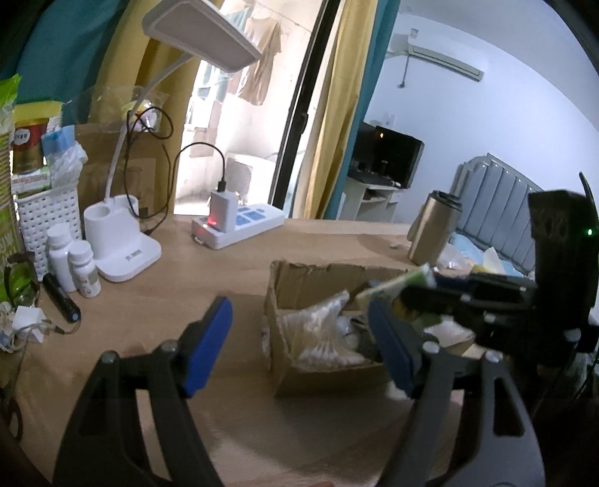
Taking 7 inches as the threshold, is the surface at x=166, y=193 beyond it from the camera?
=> Yep.
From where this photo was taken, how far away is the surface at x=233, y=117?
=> 185.5 centimetres.
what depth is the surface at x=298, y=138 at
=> 119.3 centimetres.
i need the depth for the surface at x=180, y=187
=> 215.0 centimetres.
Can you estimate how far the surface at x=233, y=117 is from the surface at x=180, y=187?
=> 91.1 centimetres.
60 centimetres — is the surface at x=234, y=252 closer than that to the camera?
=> Yep.
